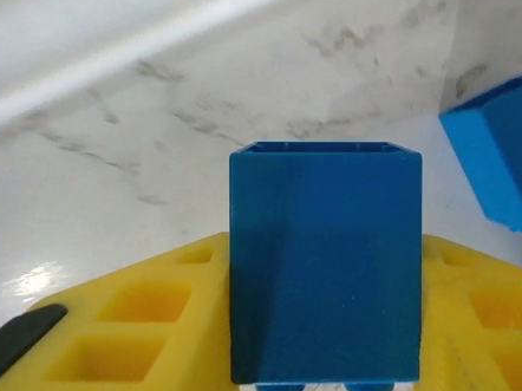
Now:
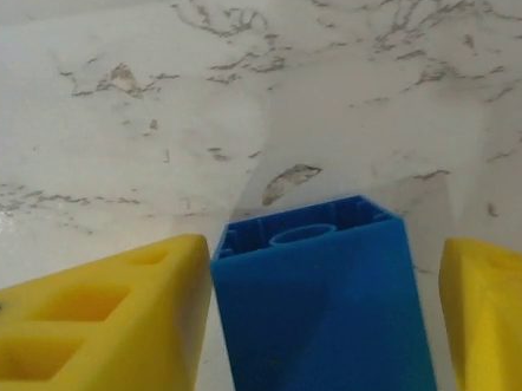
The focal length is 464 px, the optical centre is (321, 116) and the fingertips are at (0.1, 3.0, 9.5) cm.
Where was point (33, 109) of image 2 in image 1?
[300, 71]
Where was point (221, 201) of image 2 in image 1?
[429, 101]
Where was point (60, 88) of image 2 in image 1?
[313, 54]
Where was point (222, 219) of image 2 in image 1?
[434, 112]
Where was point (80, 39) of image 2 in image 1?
[316, 19]
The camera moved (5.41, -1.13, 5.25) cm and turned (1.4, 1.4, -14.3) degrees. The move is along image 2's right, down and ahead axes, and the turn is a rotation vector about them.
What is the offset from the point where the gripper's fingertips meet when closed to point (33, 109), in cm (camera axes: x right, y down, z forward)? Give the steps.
Same point in image 1: (300, 71)
Lens distortion: small
Corrected for the turn = (300, 71) rotated by (-1.4, -1.4, 14.3) degrees = (299, 77)
Shift in x = 299 - 33 = 266 px
Pixels from centre = 299 - 321 = -22 px
Depth = (focal length * move right - pixels from centre * move ahead) / shift = (464 * 5.41 - (-22) * 5.25) / 266 = (2510.24 - (-115.5)) / 266 = 2625.74 / 266 = 9.9 cm
Right of the camera = (x - centre x) * depth / focal length = (33 - 321) * 9.9 / 464 = -6.1 cm
Down from the camera = (y - centre y) * depth / focal length = (109 - 116) * 9.9 / 464 = -0.1 cm
From the fingertips = (right, down, depth) - fingertips = (-6.1, -0.1, 9.9) - (0.1, 3.0, 9.5) = (-6.2, -3.1, 0.4) cm
Would closing now pinch that exact spot? no
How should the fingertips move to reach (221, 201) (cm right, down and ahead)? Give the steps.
Same point in image 1: (429, 101)
Lens distortion: small
Corrected for the turn = (429, 101) rotated by (-1.4, -1.4, 14.3) degrees = (416, 138)
Shift in x = 416 - 221 = 195 px
Pixels from centre = 416 - 321 = 95 px
Depth = (focal length * move right - pixels from centre * move ahead) / shift = (464 * 5.41 - 95 * 5.25) / 195 = (2510.24 - 498.75) / 195 = 2011.49 / 195 = 10.3 cm
Right of the camera = (x - centre x) * depth / focal length = (221 - 321) * 10.3 / 464 = -2.2 cm
Down from the camera = (y - centre y) * depth / focal length = (201 - 116) * 10.3 / 464 = 1.9 cm
From the fingertips = (right, down, depth) - fingertips = (-2.2, 1.9, 10.3) - (0.1, 3.0, 9.5) = (-2.3, -1.1, 0.8) cm
Would closing now pinch that exact spot? maybe
